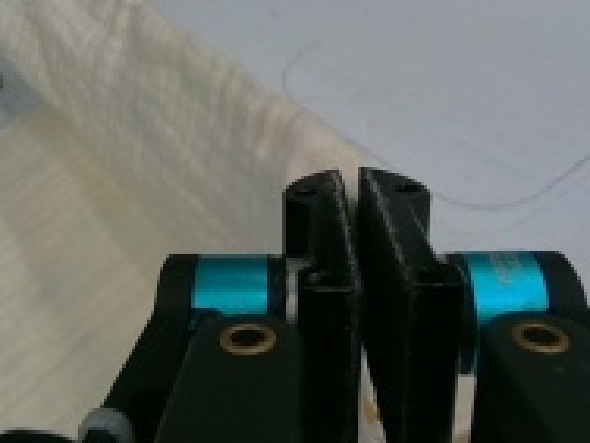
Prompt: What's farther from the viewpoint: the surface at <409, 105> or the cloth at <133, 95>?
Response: Probably the surface at <409, 105>.

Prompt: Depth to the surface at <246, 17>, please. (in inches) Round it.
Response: Estimated at 14 inches.

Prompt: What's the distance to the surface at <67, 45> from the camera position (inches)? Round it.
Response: Close to 10 inches.

